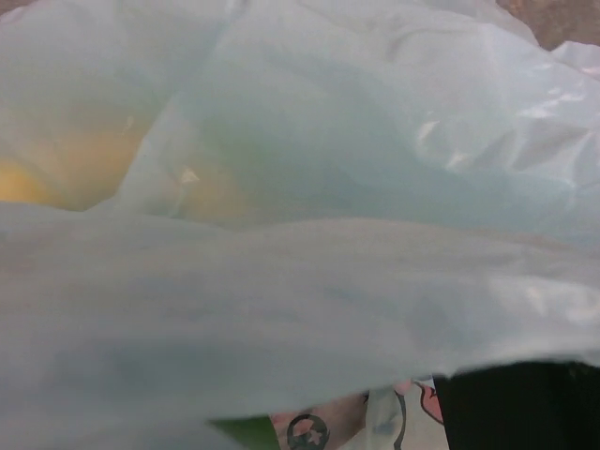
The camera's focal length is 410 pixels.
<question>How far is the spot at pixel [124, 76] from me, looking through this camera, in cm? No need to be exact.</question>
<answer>18 centimeters.</answer>
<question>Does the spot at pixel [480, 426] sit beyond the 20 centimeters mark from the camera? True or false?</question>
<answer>False.</answer>
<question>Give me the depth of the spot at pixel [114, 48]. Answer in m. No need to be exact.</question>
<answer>0.18 meters.</answer>
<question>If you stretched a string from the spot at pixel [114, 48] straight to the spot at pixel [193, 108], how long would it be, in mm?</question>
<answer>44 millimeters.</answer>
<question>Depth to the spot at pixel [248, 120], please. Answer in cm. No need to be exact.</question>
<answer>17 centimeters.</answer>
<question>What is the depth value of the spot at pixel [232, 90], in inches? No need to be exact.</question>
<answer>7 inches.</answer>
